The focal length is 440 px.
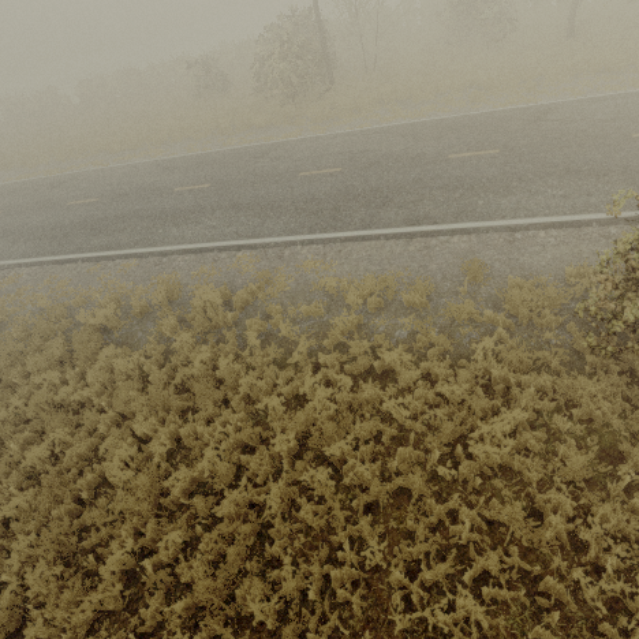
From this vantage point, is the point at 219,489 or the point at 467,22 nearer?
the point at 219,489

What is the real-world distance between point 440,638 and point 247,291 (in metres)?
7.58

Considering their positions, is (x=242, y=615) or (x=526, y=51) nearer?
(x=242, y=615)

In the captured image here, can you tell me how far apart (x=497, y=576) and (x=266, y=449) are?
159 inches

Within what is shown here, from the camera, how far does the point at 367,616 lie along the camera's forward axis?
19.6 ft

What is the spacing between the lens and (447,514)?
21.5 feet

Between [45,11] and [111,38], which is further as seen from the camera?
[45,11]

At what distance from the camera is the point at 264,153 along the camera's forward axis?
16884 millimetres

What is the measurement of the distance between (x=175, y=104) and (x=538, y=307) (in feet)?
82.8

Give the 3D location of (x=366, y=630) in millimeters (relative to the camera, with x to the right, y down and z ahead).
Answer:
(613, 3870, 5894)

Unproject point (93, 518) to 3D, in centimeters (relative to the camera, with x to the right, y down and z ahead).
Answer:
(-380, 331, 798)

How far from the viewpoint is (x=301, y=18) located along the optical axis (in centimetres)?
2106

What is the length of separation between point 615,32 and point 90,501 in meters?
24.6

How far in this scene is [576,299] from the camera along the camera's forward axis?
8.31m

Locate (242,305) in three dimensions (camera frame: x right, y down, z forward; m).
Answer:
(-1.82, -0.39, 10.57)

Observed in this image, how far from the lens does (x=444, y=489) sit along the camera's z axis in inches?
267

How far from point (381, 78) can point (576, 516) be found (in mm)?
20465

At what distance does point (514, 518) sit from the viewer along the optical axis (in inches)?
234

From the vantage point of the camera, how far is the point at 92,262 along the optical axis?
46.6ft

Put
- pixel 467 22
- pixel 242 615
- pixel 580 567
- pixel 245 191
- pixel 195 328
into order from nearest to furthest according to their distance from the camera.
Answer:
pixel 580 567 < pixel 242 615 < pixel 195 328 < pixel 245 191 < pixel 467 22

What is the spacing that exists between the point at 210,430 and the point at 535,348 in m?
6.09

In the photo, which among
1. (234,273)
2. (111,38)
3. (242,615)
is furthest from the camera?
(111,38)

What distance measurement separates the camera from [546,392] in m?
7.38
